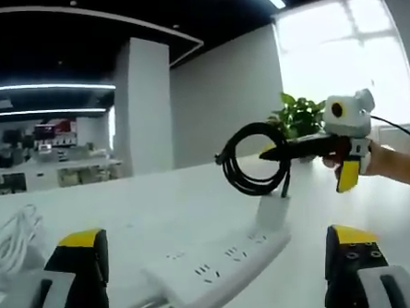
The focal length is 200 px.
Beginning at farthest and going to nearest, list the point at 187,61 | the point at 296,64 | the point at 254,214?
the point at 187,61
the point at 296,64
the point at 254,214

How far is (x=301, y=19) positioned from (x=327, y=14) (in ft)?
1.269

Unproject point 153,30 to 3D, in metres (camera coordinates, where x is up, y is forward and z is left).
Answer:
(1.918, 2.538, 0.843)

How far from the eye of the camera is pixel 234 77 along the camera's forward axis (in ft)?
9.148

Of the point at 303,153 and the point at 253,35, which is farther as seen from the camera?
the point at 253,35

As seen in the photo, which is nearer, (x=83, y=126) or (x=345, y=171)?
(x=345, y=171)

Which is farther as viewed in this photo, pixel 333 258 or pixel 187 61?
pixel 187 61

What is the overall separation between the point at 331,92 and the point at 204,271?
7.850ft

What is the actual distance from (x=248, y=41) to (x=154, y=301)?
10.054 feet

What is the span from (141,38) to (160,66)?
575 mm

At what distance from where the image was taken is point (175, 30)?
8.397ft

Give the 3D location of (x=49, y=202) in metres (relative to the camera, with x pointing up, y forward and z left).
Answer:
(-0.169, 0.477, 0.512)

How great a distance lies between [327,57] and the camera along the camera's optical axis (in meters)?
1.802

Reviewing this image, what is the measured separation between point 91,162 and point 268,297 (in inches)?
103.79

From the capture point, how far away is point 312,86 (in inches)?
79.43

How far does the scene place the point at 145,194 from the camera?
2.035 feet

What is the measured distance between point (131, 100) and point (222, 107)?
4.599ft

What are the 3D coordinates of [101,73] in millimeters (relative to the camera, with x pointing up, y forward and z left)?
(1757, 3686, 2344)

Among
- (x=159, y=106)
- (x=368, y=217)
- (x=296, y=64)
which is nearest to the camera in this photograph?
(x=368, y=217)

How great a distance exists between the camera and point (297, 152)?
0.977ft

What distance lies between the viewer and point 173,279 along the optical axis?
16.0 centimetres

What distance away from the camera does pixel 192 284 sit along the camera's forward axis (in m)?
0.157

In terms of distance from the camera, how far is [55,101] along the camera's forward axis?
3.680 metres
